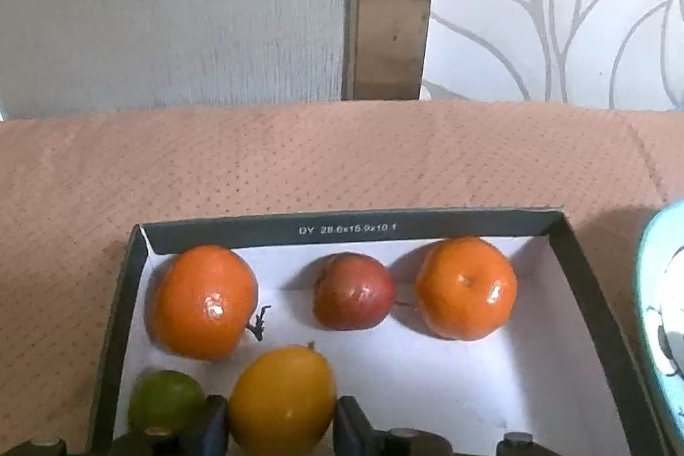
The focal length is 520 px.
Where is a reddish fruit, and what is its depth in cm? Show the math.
Location: (354, 293)
Edge pixels: (313, 291), (396, 291)
Size in pixels = 396 - 313 = 83 px
Actual size ≈ 3.1 cm
Distance = focal length · actual size / size in pixels = 520 · 3.1 / 83 = 19.4 cm
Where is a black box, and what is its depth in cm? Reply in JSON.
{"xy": [588, 297], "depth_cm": 17.3}
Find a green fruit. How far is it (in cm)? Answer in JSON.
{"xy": [165, 400], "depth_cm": 16.5}
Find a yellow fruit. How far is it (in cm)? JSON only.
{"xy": [281, 402], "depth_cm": 13.6}
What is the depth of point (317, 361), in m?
0.15
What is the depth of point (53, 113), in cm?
36.8
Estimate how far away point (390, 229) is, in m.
0.20
